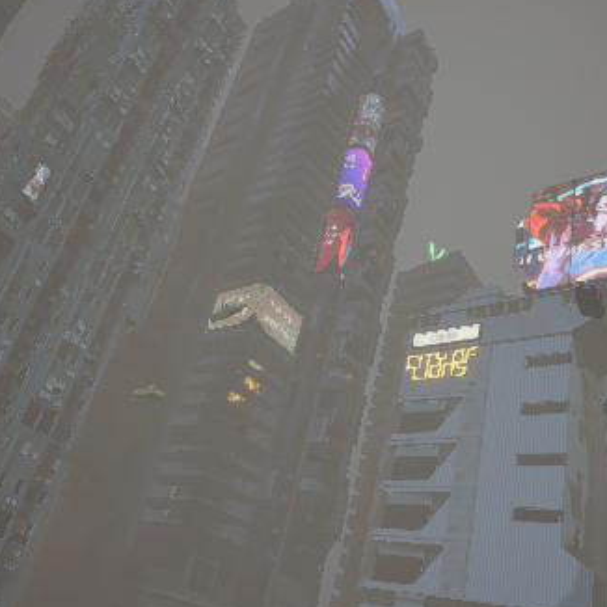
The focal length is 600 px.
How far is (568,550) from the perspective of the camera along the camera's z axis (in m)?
55.4

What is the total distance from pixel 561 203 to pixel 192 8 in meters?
51.1

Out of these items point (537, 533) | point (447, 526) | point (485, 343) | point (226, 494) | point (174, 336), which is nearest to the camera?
point (537, 533)

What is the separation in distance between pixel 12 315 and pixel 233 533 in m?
33.4

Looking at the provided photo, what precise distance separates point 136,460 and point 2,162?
3368 cm

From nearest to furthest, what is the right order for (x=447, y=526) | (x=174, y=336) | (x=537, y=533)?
1. (x=537, y=533)
2. (x=447, y=526)
3. (x=174, y=336)

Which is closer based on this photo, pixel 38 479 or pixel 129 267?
pixel 38 479

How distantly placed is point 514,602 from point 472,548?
6.88 m

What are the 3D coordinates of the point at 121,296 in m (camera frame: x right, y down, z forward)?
(-18.17, -0.12, 60.97)

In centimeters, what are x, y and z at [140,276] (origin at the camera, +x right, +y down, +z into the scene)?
(-1684, -222, 6330)

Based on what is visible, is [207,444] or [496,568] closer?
[496,568]

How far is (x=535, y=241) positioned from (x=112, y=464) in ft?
193

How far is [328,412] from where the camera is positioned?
245ft

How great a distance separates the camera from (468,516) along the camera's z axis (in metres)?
60.6

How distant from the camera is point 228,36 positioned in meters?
81.9

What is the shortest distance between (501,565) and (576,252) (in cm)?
3808

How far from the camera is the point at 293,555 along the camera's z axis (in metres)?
66.1

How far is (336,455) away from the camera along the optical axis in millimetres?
72714

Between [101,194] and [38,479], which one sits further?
[101,194]

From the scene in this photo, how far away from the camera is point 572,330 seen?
66.6 meters

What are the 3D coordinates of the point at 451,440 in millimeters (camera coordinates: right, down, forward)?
(17269, 16298, 67349)

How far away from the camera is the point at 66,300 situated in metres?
55.5

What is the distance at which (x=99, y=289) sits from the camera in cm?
5740
